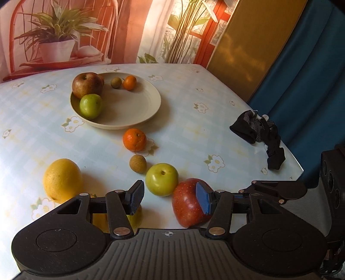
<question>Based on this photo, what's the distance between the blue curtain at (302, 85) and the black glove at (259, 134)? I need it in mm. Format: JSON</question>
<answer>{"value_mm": 407}</answer>
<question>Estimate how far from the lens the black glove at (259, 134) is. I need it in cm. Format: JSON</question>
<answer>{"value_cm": 39}</answer>
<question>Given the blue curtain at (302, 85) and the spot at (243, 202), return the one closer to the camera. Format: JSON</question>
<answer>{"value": "spot at (243, 202)"}</answer>
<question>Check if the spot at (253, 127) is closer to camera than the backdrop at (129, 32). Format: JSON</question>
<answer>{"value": true}</answer>
